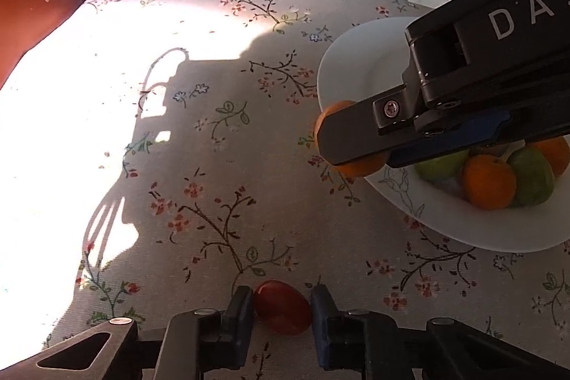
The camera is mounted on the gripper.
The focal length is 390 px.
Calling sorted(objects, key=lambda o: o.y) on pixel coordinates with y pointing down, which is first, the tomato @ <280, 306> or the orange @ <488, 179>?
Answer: the orange
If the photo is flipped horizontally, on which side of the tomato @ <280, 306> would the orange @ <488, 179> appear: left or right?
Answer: left
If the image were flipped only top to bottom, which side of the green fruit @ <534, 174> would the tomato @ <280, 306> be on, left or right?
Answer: left
